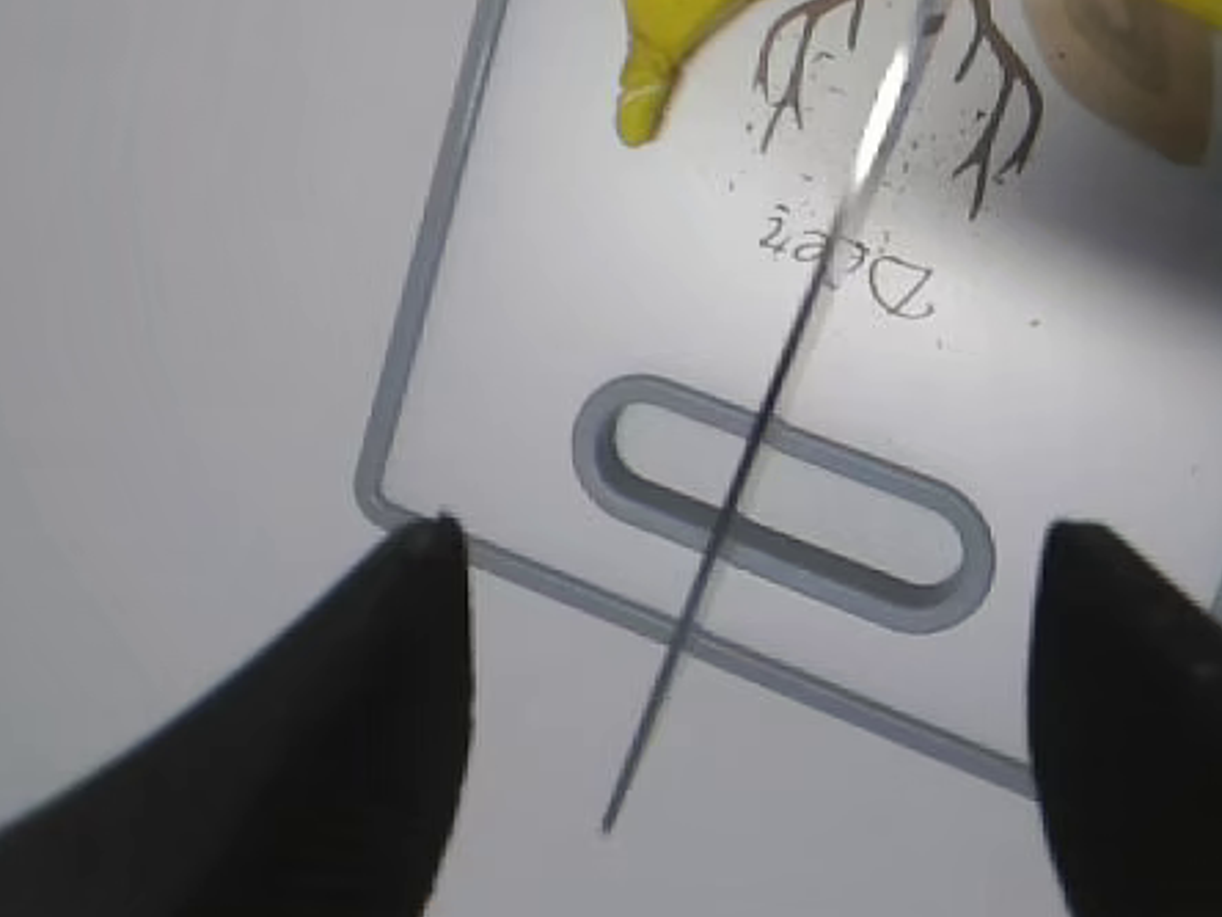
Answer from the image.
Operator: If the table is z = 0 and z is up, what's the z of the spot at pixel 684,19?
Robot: ~1.0 inches
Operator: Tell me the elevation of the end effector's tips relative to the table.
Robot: ~8.5 inches
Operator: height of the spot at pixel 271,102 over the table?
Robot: ~0.0 inches
